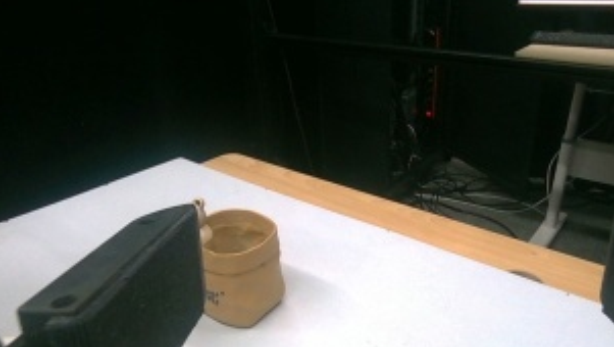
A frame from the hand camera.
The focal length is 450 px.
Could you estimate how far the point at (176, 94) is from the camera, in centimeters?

Roughly 146.5 cm from the viewpoint.

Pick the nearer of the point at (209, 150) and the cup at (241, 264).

The cup at (241, 264).

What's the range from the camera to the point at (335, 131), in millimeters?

About 1718 mm from the camera.

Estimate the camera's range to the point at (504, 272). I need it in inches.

16.8 in, roughly.

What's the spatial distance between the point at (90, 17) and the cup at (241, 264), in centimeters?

Best guess: 113.4 cm.

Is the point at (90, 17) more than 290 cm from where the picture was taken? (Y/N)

N

